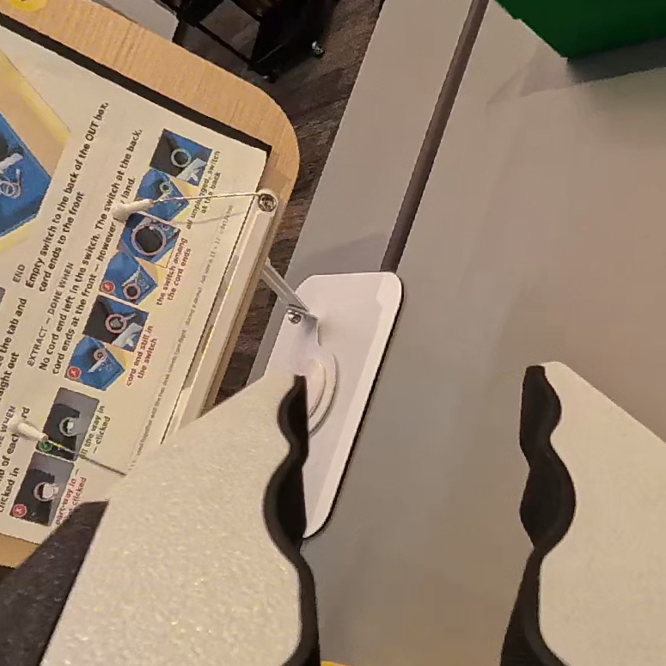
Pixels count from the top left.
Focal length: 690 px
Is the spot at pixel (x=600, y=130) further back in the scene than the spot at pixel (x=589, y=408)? Yes
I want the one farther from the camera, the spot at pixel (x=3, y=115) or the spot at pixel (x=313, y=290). The spot at pixel (x=313, y=290)
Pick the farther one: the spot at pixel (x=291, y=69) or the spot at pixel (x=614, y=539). The spot at pixel (x=291, y=69)
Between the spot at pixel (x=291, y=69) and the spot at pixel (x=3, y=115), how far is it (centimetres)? 259.8 cm
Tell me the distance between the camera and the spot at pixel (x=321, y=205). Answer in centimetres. 72.6 cm
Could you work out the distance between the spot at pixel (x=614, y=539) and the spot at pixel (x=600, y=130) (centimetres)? 43.5 cm
